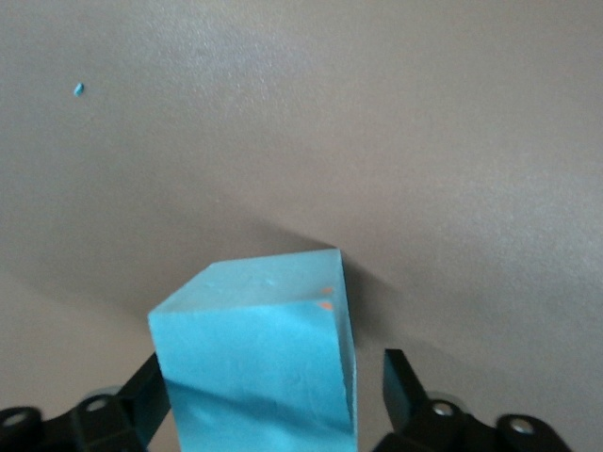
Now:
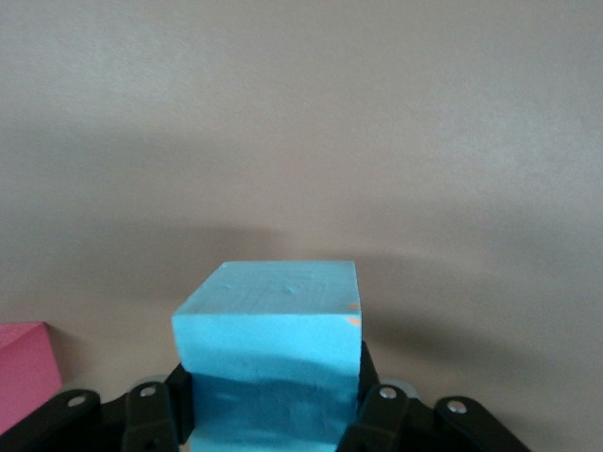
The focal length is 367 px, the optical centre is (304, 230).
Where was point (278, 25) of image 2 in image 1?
out of view
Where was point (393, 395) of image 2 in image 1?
on the gripper
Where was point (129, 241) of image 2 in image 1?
out of view
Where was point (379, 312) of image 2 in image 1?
out of view
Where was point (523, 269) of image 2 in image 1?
out of view
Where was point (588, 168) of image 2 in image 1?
out of view
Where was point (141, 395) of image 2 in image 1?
on the gripper
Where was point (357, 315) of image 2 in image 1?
moved
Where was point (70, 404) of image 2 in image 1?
on the gripper
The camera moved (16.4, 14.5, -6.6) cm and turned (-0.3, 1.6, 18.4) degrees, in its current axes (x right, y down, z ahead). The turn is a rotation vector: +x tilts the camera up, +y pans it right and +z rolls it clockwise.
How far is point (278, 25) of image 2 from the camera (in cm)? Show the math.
Same point in image 1: out of view, so can't triangulate
Estimated depth ≈ 23.2 cm
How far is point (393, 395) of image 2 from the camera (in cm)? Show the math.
Same point in image 1: it moves with the camera, so can't triangulate
Estimated depth ≈ 11.2 cm
